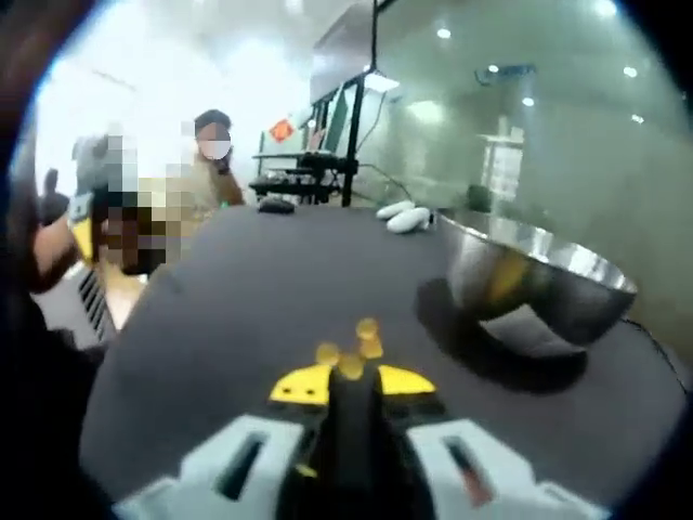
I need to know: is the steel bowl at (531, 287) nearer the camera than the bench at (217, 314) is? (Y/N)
Y

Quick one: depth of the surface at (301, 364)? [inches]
5.0 in

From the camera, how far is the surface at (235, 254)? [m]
0.273 m

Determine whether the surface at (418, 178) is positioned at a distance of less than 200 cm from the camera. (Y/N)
Y

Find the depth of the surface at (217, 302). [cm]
16.9 cm

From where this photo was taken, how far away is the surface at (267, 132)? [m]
3.005 m

